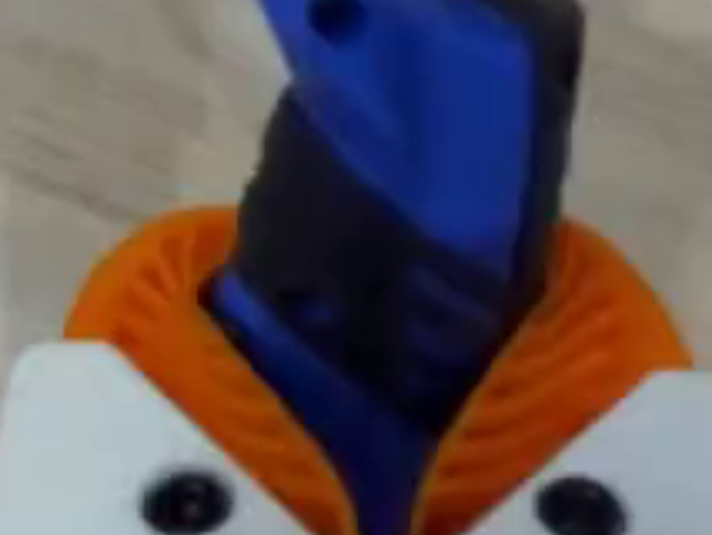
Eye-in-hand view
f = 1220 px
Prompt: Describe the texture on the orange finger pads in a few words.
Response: Ridged, with parallel grooves

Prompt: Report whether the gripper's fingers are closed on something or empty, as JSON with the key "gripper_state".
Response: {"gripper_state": "closed on something"}

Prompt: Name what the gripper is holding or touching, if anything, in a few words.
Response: A blue and black object

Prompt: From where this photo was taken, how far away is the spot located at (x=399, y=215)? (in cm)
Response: About 16.7 centimeters.

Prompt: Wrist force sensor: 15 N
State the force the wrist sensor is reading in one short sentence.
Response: The wrist force sensor reads 15 N.

